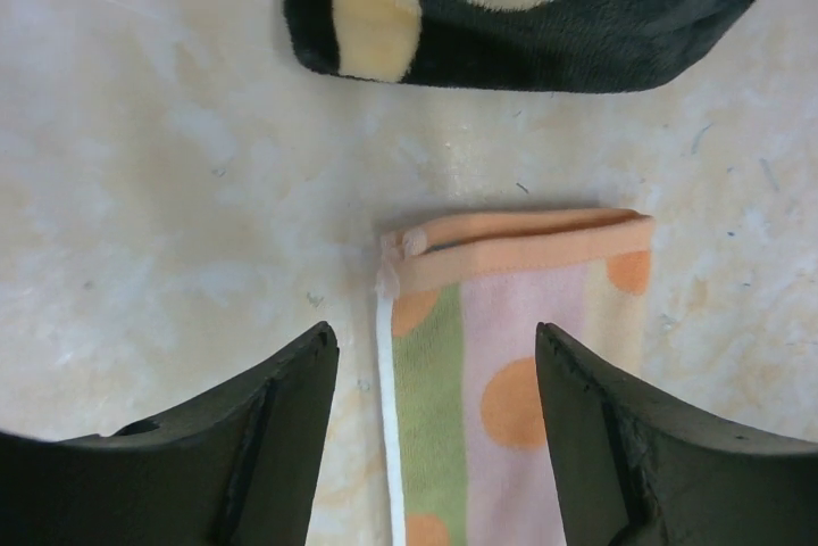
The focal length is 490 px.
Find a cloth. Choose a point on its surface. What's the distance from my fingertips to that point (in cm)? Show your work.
Where the fingertips would meet: pixel (435, 337), depth ≈ 14.9 cm
Cloth: pixel (578, 46), depth ≈ 18.1 cm
Forward = object depth − fingertip depth = 18.1 − 14.9 = 3.2 cm
Right of the fingertips ≈ 5.3 cm
Down from the fingertips ≈ -10.3 cm
Distance = √(forward² + right² + down²) = √(3.2² + 5.3² + (-10.3)²) = 12.0 cm
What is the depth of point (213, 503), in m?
0.067
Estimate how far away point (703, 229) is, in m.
0.261
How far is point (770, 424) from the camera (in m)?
0.312
